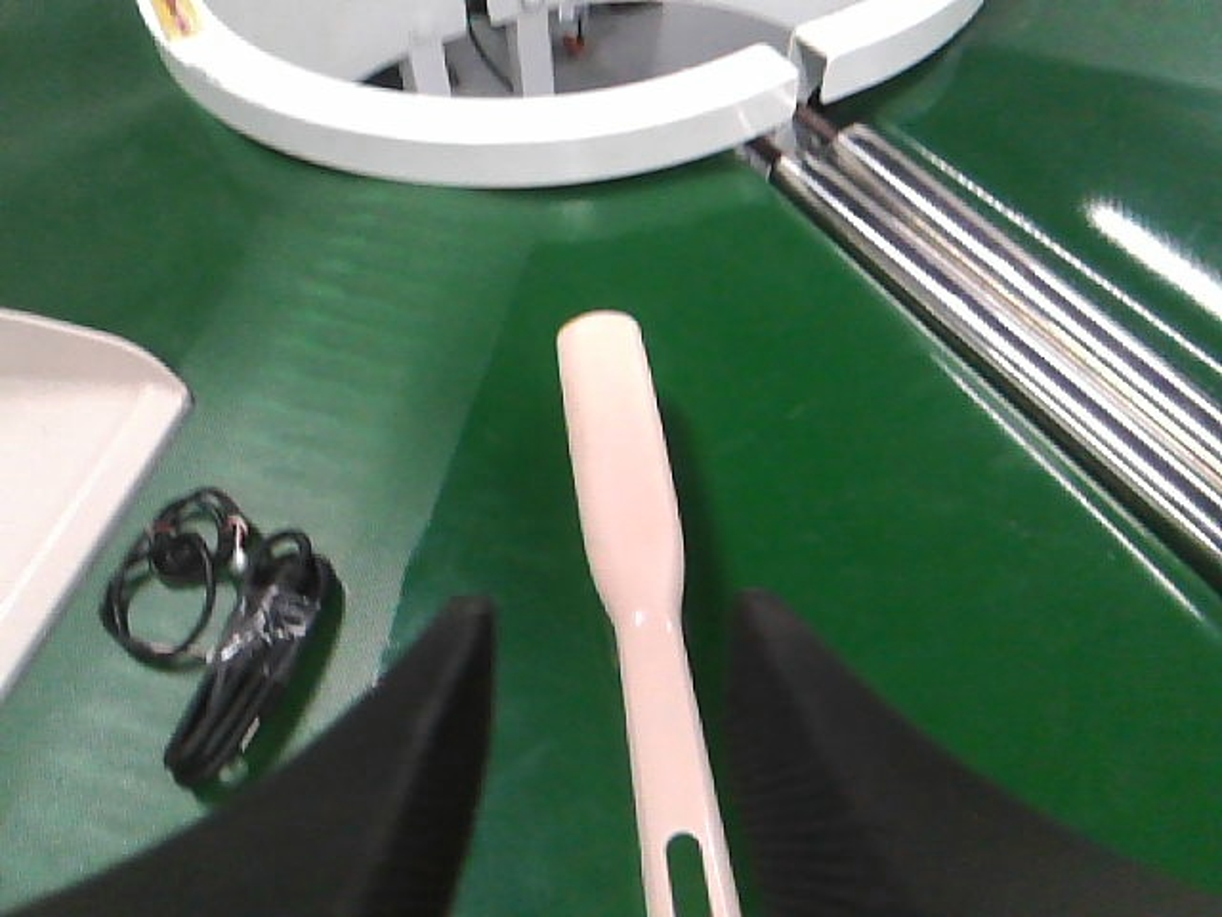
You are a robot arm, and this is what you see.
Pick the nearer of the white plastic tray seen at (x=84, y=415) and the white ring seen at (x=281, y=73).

white plastic tray

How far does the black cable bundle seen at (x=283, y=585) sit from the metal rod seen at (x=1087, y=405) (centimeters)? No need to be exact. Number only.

37

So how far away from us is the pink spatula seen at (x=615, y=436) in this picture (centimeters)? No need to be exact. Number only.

38

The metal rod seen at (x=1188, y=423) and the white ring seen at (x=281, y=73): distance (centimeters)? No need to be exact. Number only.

53

